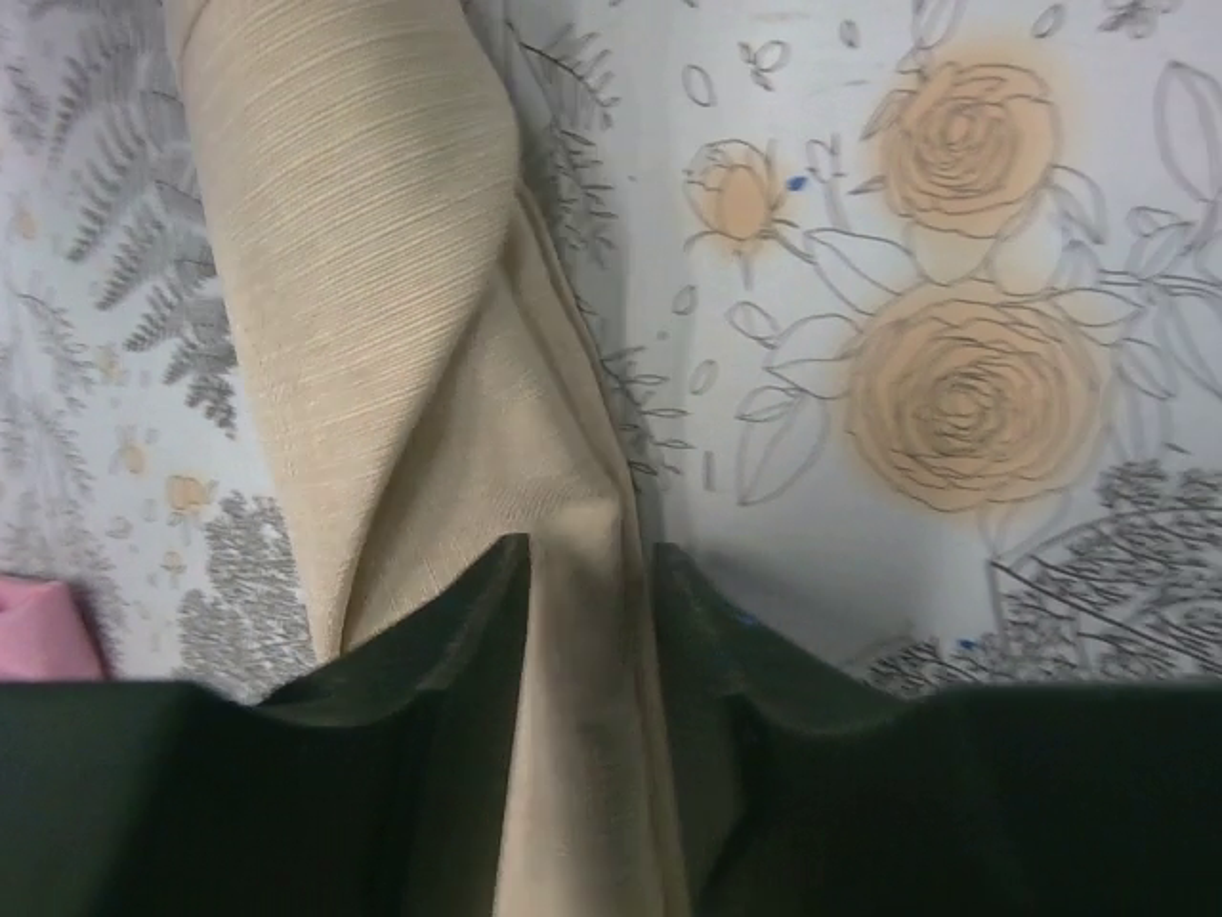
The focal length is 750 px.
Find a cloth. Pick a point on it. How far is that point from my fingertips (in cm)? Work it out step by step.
Where the fingertips would meet: at (589, 556), depth ≈ 14.9 cm
Cloth: at (417, 358), depth ≈ 13.6 cm
Ahead = object depth - fingertip depth = 13.6 - 14.9 = -1.3 cm
Right of the fingertips ≈ -3.1 cm
Down from the fingertips ≈ -3.7 cm
Straight-line distance = √(ahead² + right² + down²) = √((-1.3)² + (-3.1)² + (-3.7)²) = 5.0 cm
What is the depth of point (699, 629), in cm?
9.6
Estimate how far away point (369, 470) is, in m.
0.141
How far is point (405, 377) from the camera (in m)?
0.137
